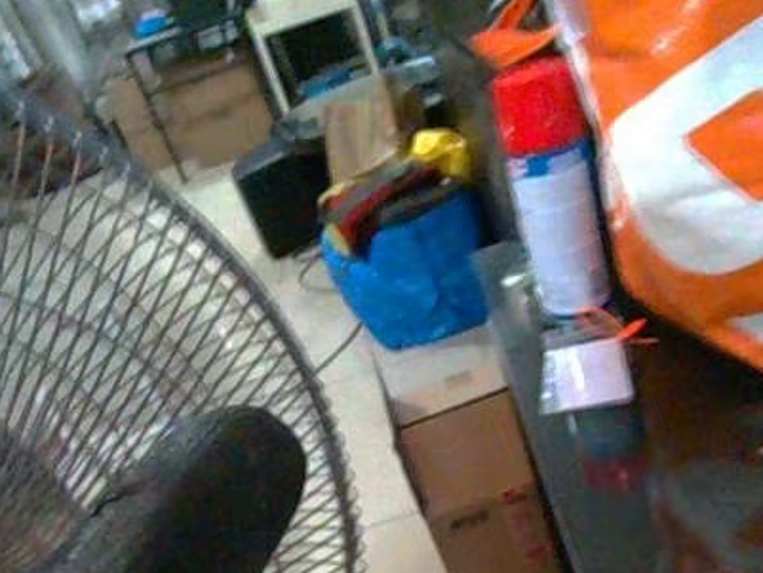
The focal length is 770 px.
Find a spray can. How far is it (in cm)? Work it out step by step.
Position in the image: (545, 132)
Edge pixels: (529, 62), (580, 310)
Span in the image = √((580 - 529)² + (310 - 62)²) = 253 px
True span ≈ 18.3 cm
Depth = focal length × true span / span in the image = 770 × 18.3 / 253 = 55.7 cm
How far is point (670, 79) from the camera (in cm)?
40.6
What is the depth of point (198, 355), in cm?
34.0
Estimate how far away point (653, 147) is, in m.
0.432
